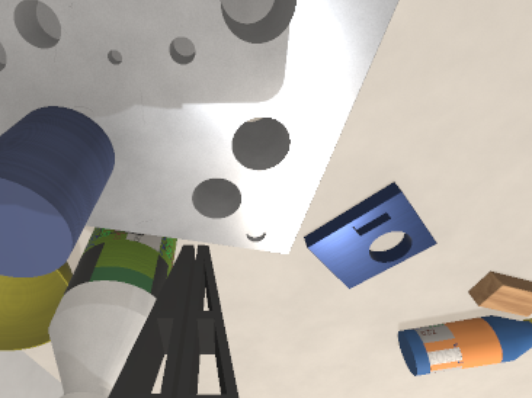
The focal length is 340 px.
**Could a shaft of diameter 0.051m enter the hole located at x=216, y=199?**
No

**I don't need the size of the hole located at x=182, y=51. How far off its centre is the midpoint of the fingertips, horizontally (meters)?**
0.042

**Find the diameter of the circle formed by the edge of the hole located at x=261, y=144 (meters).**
0.033

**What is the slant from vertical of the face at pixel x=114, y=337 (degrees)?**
32

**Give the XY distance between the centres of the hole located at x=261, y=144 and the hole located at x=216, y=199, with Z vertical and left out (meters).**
0.044

